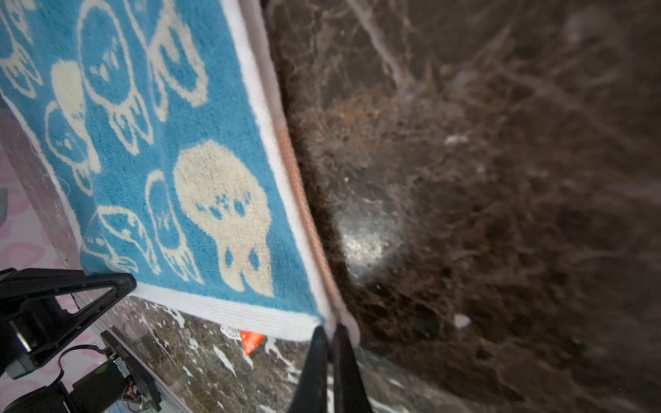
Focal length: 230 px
Depth to pixel (117,172), please. Answer in metres. Tell me briefly. Maybe 0.150 metres.
camera to pixel (448,189) distance pls
Answer in metres. Answer in a sentence. It's about 0.061 metres away.
Find the real distance, not the image one, between pixel (60,328) and pixel (266,121). Answer in metres. Tell me briefly. 0.268 metres
Pixel (238,212): more than 0.2 metres from the lens or not? Answer yes or no. No.
How far are pixel (448,189) and pixel (238,212) from each other in metres? Tell me briefly. About 0.080 metres, straight-line.
In the actual world, pixel (494,305) is how far from pixel (117,172) in metres? Tell me briefly. ~0.208 metres
What's the depth to pixel (266,121) in metres? Tell me briefly. Maybe 0.076 metres.
